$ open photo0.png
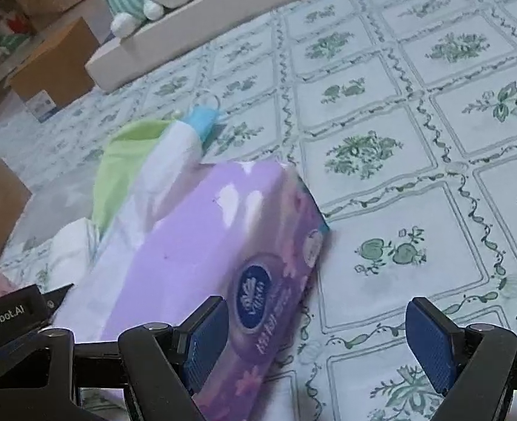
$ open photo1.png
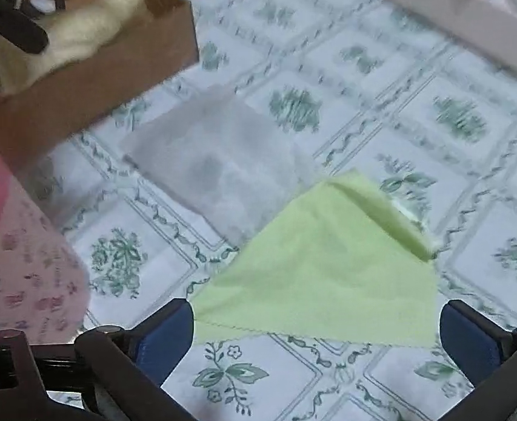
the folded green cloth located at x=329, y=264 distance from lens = 26 centimetres
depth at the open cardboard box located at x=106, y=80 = 33 centimetres
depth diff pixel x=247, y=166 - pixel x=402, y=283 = 5 centimetres
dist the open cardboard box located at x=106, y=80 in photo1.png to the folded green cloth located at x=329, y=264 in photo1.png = 22 centimetres
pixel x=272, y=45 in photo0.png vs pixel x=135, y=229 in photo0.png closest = Pixel x=135, y=229 in photo0.png
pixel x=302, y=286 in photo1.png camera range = 26 centimetres
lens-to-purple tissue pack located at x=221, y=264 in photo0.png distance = 19 centimetres
